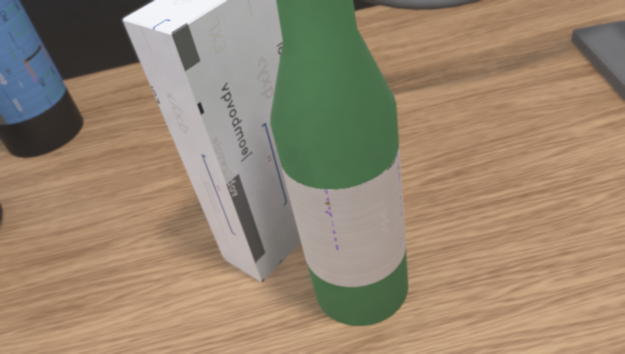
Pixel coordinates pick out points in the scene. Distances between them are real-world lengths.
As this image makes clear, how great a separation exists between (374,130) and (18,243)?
0.33m

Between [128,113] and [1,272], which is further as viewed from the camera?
[128,113]

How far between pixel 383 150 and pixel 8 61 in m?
0.37

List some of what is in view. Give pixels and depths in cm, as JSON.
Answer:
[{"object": "box", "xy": [223, 117], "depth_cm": 28.1}]

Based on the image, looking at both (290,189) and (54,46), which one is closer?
(290,189)

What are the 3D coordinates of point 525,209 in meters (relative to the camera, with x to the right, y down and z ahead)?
(0.146, 0.022, 0.372)

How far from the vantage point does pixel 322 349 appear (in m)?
0.32

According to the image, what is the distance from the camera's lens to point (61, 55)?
709 mm

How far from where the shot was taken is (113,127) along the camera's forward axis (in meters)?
0.53

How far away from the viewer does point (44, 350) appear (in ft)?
1.15

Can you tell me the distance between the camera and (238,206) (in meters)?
0.31

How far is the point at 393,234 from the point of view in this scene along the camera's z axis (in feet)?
0.94

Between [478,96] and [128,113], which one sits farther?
[128,113]

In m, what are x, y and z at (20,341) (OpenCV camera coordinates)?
(-0.193, 0.109, 0.357)

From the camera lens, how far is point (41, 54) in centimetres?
48.3

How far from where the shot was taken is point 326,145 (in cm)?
23.3

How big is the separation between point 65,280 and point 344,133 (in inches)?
10.49

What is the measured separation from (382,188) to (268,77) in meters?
0.09
